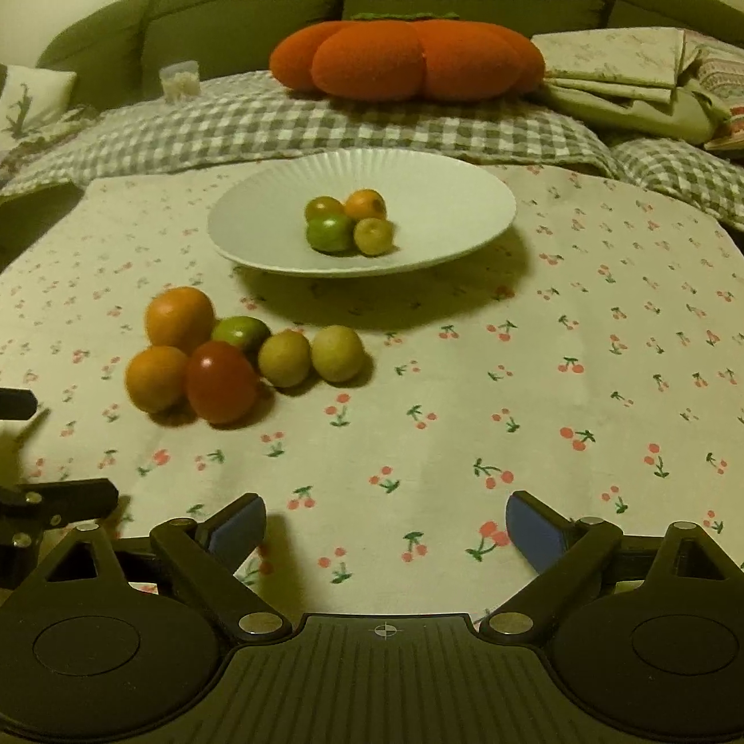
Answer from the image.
Query: Which side edge, right or left, could the cherry-print cloth located at (604, 363) reach only after the longer sideways trip?
Result: Left.
Query: After releasing the yellow fruit located at (336, 352), which way in the camera image should the wrist move to get to the dark red tomato located at (222, 380), right or left?
Result: Left.
Query: Going by the picture, should the dark red tomato located at (222, 380) be shifted right or left to make it more off-centre?
Result: Left.
Query: Which way should the gripper drift, left or right, to steer clear of the cherry-print cloth located at (604, 363)?
Result: Left.
